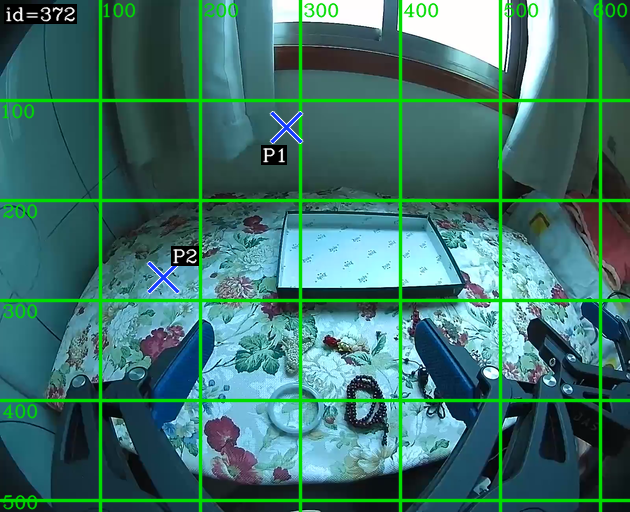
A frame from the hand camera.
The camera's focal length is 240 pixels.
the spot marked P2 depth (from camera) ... 16.3 inches
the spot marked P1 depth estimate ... 23.8 inches
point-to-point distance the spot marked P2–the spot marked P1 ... 19.4 inches
